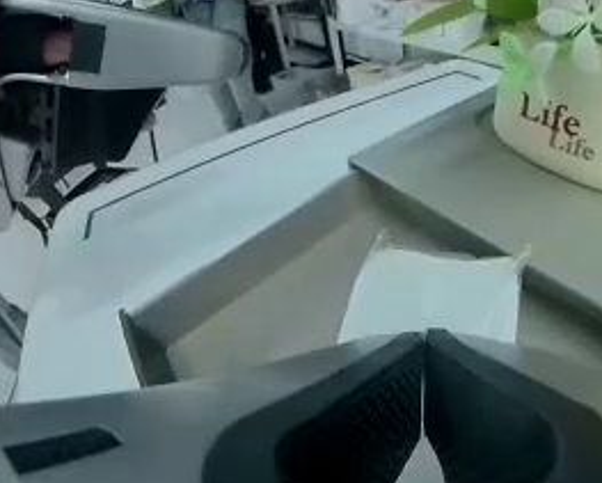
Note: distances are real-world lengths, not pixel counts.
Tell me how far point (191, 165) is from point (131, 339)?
0.816 ft

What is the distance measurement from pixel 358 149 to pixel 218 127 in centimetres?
248.4

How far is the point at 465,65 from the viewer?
438 mm

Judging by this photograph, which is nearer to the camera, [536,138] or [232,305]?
[536,138]

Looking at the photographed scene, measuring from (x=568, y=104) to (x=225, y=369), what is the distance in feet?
0.731

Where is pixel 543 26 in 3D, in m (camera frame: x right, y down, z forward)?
(0.074, -0.068, 0.077)

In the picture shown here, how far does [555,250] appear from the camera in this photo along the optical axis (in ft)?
0.405

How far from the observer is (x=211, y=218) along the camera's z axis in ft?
1.006

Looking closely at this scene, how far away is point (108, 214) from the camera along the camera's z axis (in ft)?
1.183

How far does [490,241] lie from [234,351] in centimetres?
14.4

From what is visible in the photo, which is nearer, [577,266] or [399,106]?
[577,266]

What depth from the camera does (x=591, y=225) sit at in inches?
4.86

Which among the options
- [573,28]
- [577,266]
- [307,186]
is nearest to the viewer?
[573,28]

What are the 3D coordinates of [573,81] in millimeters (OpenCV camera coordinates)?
(124, -73, 115)

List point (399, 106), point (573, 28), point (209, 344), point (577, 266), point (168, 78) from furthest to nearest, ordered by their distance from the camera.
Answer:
point (399, 106)
point (209, 344)
point (168, 78)
point (577, 266)
point (573, 28)

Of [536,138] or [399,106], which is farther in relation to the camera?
[399,106]

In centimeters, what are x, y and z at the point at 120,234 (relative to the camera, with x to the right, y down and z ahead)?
(-16.6, -0.2, 32.8)

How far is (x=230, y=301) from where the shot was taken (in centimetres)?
21.9

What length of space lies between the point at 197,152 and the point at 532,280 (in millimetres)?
377

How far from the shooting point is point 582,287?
0.108 meters

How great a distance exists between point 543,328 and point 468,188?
0.083 meters

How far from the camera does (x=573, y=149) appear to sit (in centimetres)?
13.3

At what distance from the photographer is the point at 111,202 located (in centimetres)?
37.4
